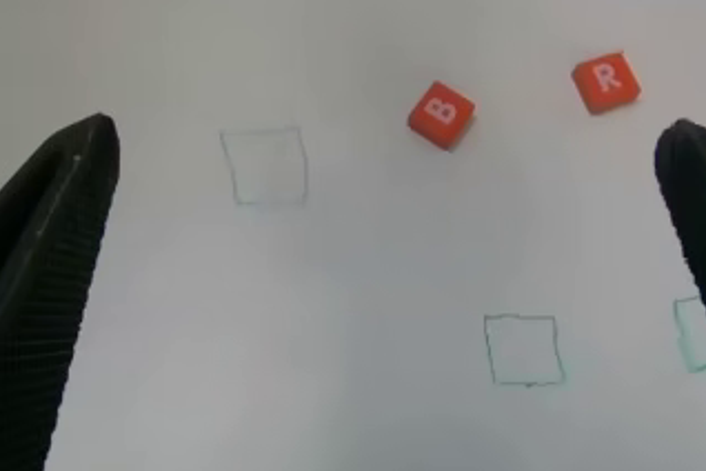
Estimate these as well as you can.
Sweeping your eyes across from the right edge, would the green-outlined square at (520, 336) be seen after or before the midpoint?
Before

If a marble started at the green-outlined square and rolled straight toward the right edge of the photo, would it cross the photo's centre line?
No

